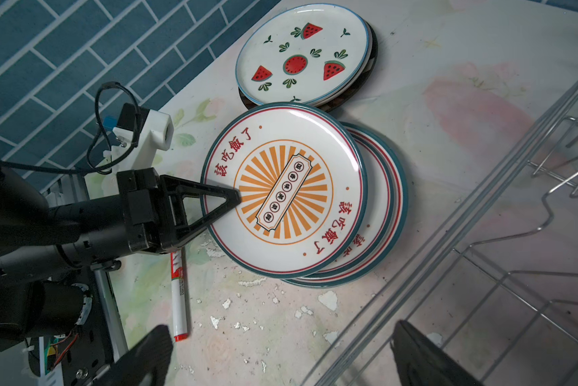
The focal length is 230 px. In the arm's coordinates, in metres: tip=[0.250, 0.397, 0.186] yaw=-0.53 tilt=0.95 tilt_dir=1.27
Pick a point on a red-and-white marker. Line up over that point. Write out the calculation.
Red-and-white marker: pixel (179, 315)
Spot straight below the gripper: (324, 327)
Offset right in the picture ≈ -0.179 m
Offset up in the picture ≈ 0.013 m
Picture right, in the arm's axes = (cos(yaw), sin(yaw)) = (cos(-0.53), sin(-0.53)) = (0.863, -0.506)
Picture up, in the arm's axes = (-sin(yaw), cos(yaw)) = (0.506, 0.863)
Move = offset right × picture right + offset up × picture up = -0.179 × (0.863, -0.506) + 0.013 × (0.506, 0.863) = (-0.148, 0.102) m
Target = tip + move = (0.250, 0.397) + (-0.148, 0.102) = (0.102, 0.499) m
Distance to move = √((-0.148)² + 0.102²) = 0.180 m
Lined up to begin with (within 0.02 m)? 0.180 ≥ 0.02, so no
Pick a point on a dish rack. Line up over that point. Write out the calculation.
Dish rack: pixel (493, 288)
Spot straight below the gripper: (324, 327)
Offset right in the picture ≈ 0.162 m
Offset up in the picture ≈ 0.030 m
Picture right, in the arm's axes = (cos(yaw), sin(yaw)) = (cos(-0.53), sin(-0.53)) = (0.863, -0.506)
Picture up, in the arm's axes = (-sin(yaw), cos(yaw)) = (0.506, 0.863)
Move = offset right × picture right + offset up × picture up = 0.162 × (0.863, -0.506) + 0.030 × (0.506, 0.863) = (0.155, -0.056) m
Target = tip + move = (0.250, 0.397) + (0.155, -0.056) = (0.405, 0.341) m
Distance to move = √(0.155² + (-0.056)²) = 0.165 m
Lined up to begin with (within 0.02 m)? 0.165 ≥ 0.02, so no
